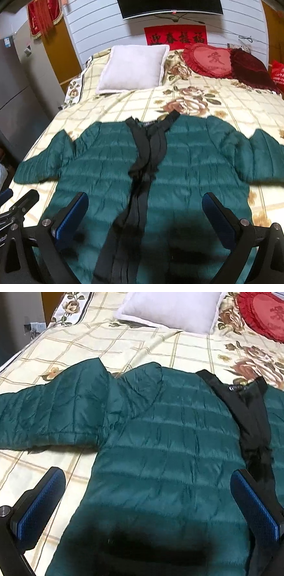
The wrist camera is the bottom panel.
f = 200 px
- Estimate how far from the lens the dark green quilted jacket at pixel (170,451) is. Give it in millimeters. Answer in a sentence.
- From the lens, the dark green quilted jacket at pixel (170,451) is about 274 mm away.
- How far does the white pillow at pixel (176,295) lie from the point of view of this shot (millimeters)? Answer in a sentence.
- The camera is separated from the white pillow at pixel (176,295) by 630 mm.
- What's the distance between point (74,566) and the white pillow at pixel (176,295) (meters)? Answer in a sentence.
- The distance of point (74,566) from the white pillow at pixel (176,295) is about 0.85 m.
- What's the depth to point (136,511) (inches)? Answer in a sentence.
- Point (136,511) has a depth from the camera of 9 in.
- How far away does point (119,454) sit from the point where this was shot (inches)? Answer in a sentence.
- Relative to the camera, point (119,454) sits at a depth of 11 in.
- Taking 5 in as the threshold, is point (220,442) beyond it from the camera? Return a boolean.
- true
